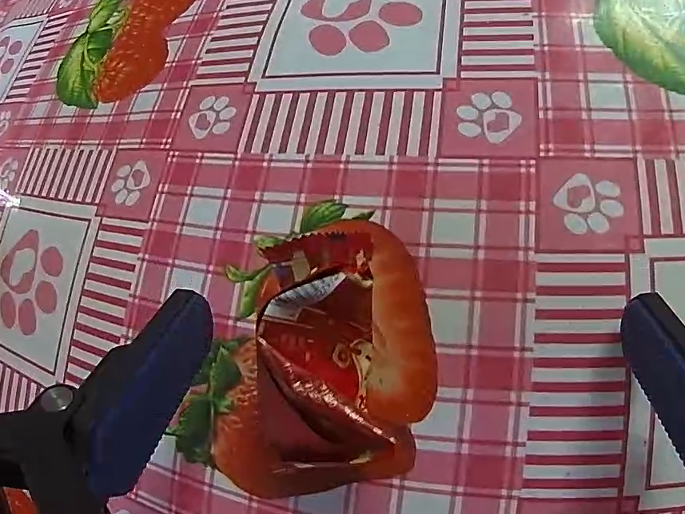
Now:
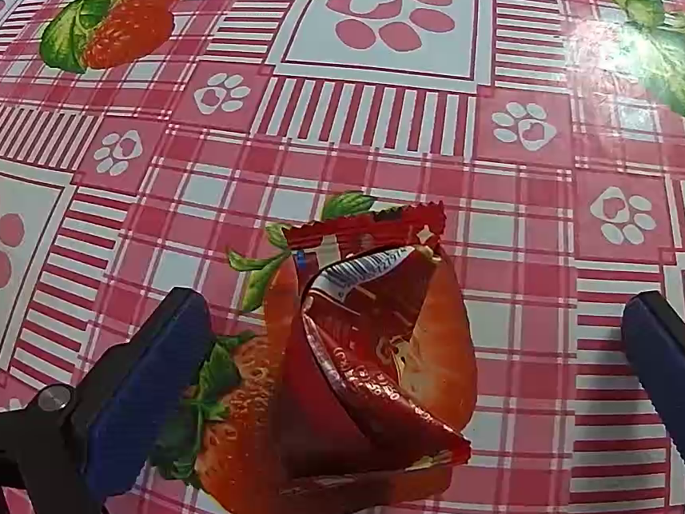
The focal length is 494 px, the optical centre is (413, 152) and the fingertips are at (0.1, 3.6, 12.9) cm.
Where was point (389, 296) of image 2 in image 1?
[342, 309]
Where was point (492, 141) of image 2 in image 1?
[456, 136]
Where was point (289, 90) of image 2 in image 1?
[270, 106]
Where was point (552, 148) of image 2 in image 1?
[516, 138]
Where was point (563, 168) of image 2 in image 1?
[527, 158]
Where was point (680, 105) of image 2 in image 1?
[659, 74]
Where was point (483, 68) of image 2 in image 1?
[450, 59]
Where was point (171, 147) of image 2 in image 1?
[173, 174]
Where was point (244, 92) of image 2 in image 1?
[231, 113]
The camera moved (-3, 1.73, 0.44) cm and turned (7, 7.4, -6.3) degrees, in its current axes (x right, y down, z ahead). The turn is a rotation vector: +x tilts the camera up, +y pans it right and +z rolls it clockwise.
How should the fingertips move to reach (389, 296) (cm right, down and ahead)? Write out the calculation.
Match in image 1: (342, 309)
Lens distortion: small
Without the rotation = (342, 309) rotated by (-7, -7.4, 6.3) degrees = (248, 371)
Shift in x = 248 − 389 = -141 px
Pixels from centre = 248 − 413 = -165 px
Depth = (focal length × move right − pixels from centre × move ahead) ÷ shift = (494 × (-3) − (-165) × 0.44) ÷ (-141) = (-1482 − (-72.6)) ÷ (-141) = -1409.4 ÷ (-141) = 10.0 cm
Right of the camera = (x − centre x) × depth ÷ focal length = (389 − 413) × 10.0 ÷ 494 = -0.5 cm
Down from the camera = (y − centre y) × depth ÷ focal length = (296 − 152) × 10.0 ÷ 494 = 2.9 cm
Offset = (right, down, depth) − fingertips = (-0.5, 2.9, 10.0) − (0.1, 3.6, 12.9) = (-0.6, -0.7, -2.9) cm
Between the fingers? maybe
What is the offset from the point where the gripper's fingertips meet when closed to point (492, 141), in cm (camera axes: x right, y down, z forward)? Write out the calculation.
Match in image 1: (456, 136)
Lens distortion: small
Without the rotation = (456, 136) rotated by (-7, -7.4, 6.3) degrees = (390, 198)
Shift in x = 390 − 492 = -102 px
Pixels from centre = 390 − 413 = -23 px
Depth = (focal length × move right − pixels from centre × move ahead) ÷ shift = (494 × (-3) − (-23) × 0.44) ÷ (-102) = (-1482 − (-10.12)) ÷ (-102) = -1471.88 ÷ (-102) = 14.4 cm
Right of the camera = (x − centre x) × depth ÷ focal length = (492 − 413) × 14.4 ÷ 494 = 2.3 cm
Down from the camera = (y − centre y) × depth ÷ focal length = (141 − 152) × 14.4 ÷ 494 = -0.3 cm
Offset = (right, down, depth) − fingertips = (2.3, -0.3, 14.4) − (0.1, 3.6, 12.9) = (2.2, -3.9, 1.5) cm
Between the fingers? no
